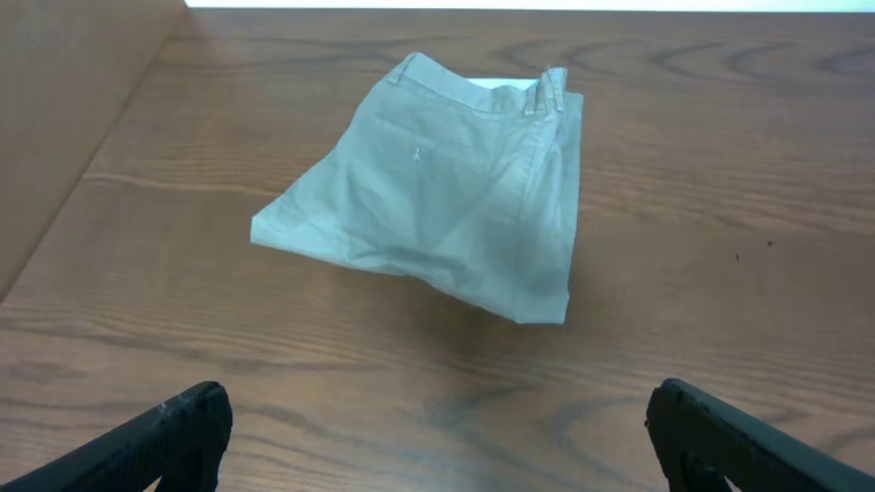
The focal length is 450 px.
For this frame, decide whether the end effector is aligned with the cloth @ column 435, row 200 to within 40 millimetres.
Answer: No
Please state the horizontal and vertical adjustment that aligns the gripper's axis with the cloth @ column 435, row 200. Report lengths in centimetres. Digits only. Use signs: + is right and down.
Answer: [-0.6, 8.6]
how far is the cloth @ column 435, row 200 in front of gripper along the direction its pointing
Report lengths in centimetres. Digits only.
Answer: 36.0
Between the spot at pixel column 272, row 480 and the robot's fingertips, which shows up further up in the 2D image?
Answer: The robot's fingertips
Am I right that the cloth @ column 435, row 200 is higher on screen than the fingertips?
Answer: Yes
